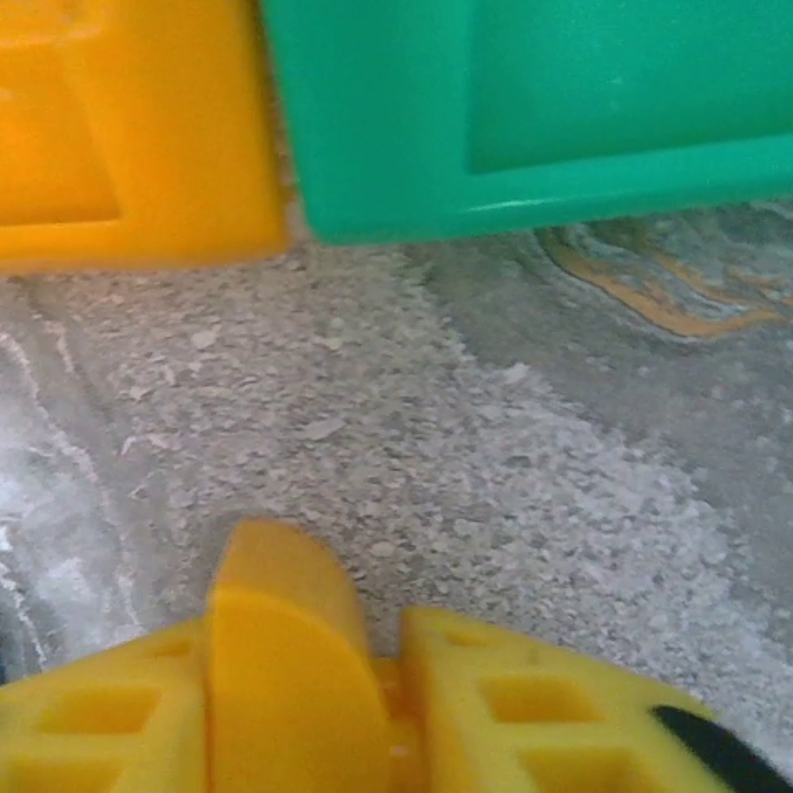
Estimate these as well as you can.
What do the fingertips have to move, sideways, up/down and forward/back, to reach the yellow brick at 280,597? I need it in centimetres. Round it. Use a full sentence. From the current fingertip position, the yellow brick at 280,597 is reached by moving 0 cm left, 2 cm up and 2 cm back.
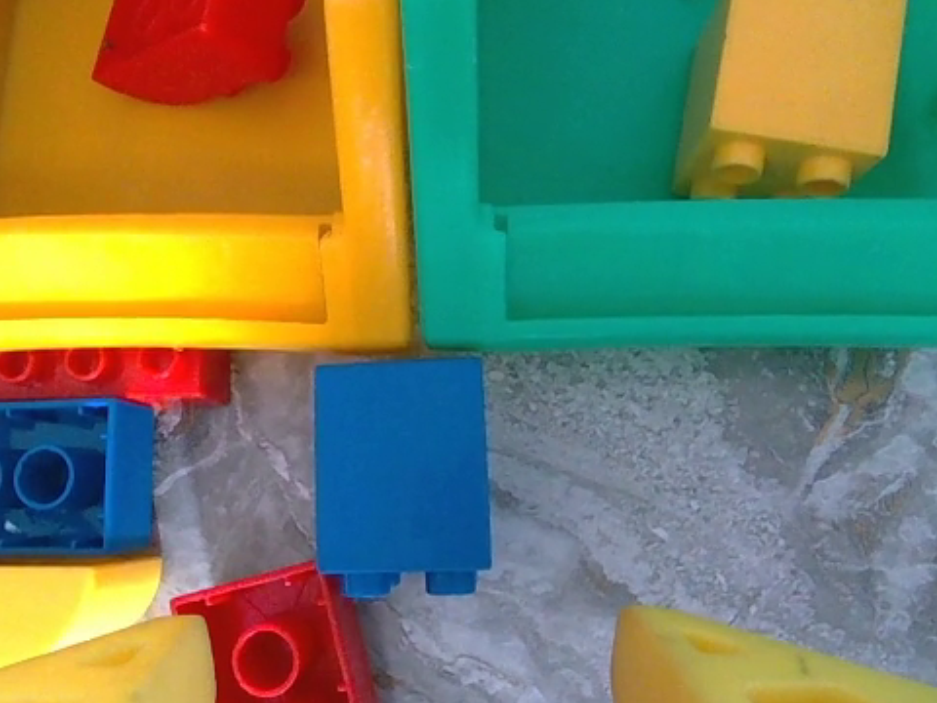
What do the fingertips have to move, sideways, up/down and forward/back, to reach the upturned red brick at 289,702? I need it in centimetres. Round it. Use a full sentence. From the current fingertip position, the upturned red brick at 289,702 is reached by moving 2 cm left, 5 cm down and 3 cm forward.
